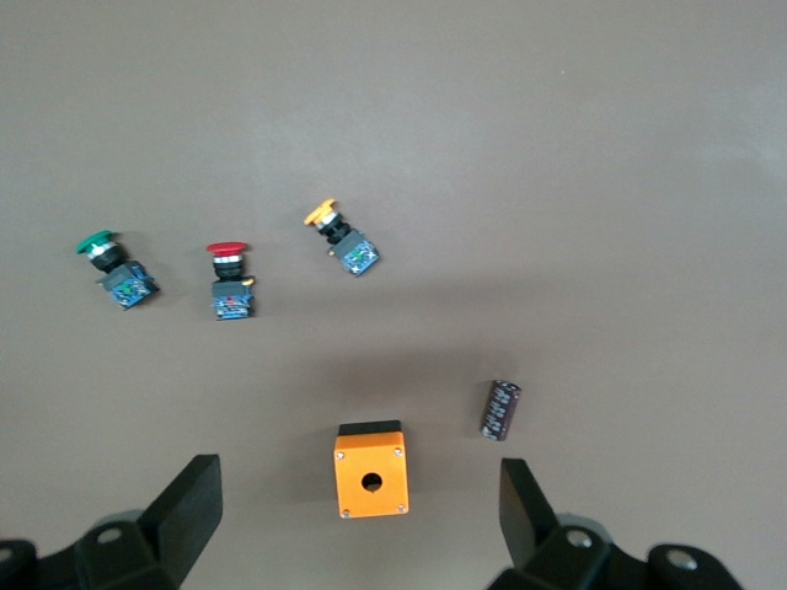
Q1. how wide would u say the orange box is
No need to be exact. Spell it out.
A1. seventy-one millimetres

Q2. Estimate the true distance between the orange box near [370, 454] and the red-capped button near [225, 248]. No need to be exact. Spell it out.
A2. two hundred fifty-five millimetres

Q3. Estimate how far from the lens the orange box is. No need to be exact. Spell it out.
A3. four hundred eighty-eight millimetres

